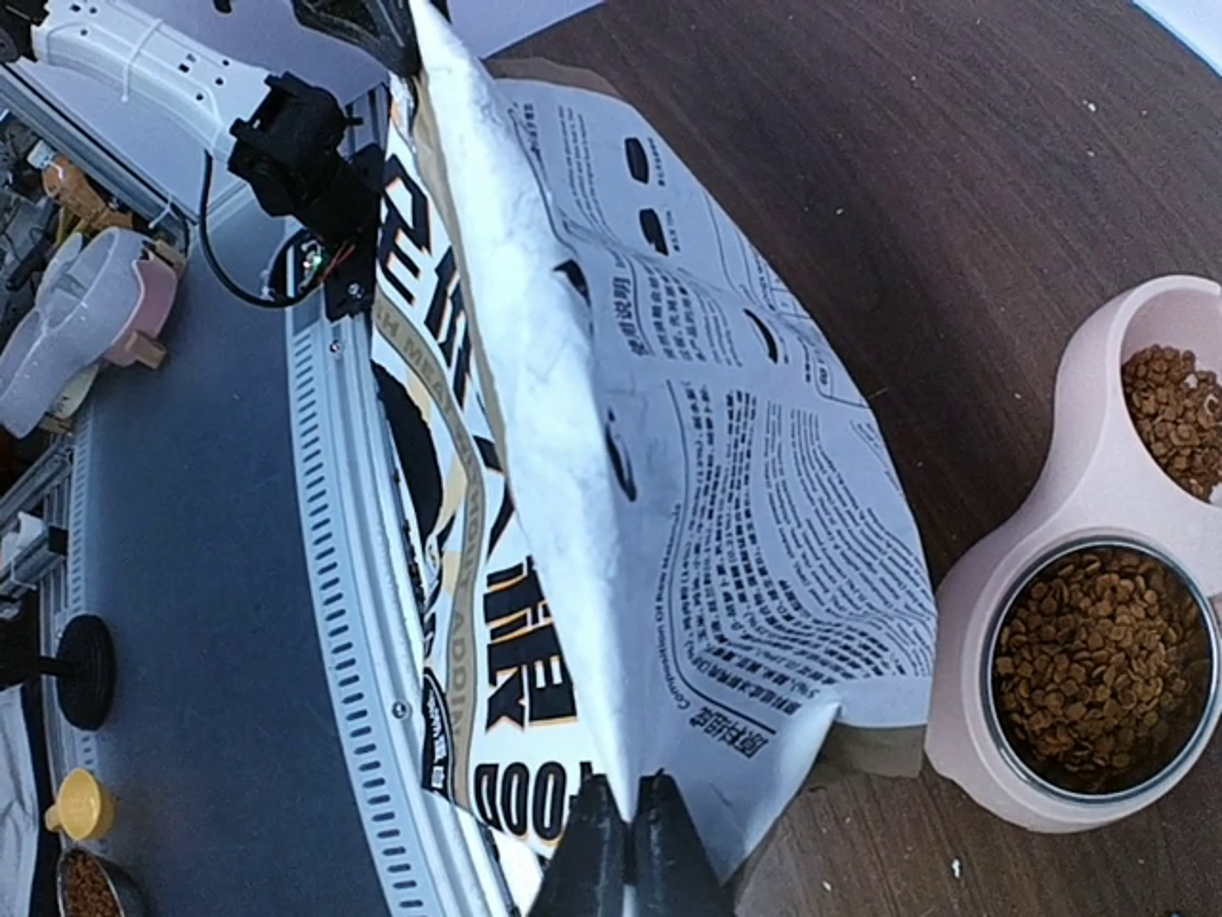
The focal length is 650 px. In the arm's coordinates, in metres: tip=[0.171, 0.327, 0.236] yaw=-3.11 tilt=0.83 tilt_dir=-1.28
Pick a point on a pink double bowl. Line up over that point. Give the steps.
Pink double bowl: pixel (1100, 491)
Going straight down, the gripper lands at: (756, 727)
Error right in the picture ≈ 0.171 m
Error up in the picture ≈ 0.086 m
Picture right, in the arm's axes = (cos(yaw), sin(yaw)) = (cos(-3.11), sin(-3.11)) = (-1.000, -0.032)
Picture up, in the arm's axes = (-sin(yaw), cos(yaw)) = (0.032, -1.000)
Move = error right · picture right + error up · picture up = 0.171 · (-1.000, -0.032) + 0.086 · (0.032, -1.000) = (-0.168, -0.091) m
Target = tip + move = (0.171, 0.327) + (-0.168, -0.091) = (0.003, 0.236) m
Length of the move = √((-0.168)² + (-0.091)²) = 0.191 m
Lined up to begin with (within 0.02 m)? 0.191 ≥ 0.02, so no
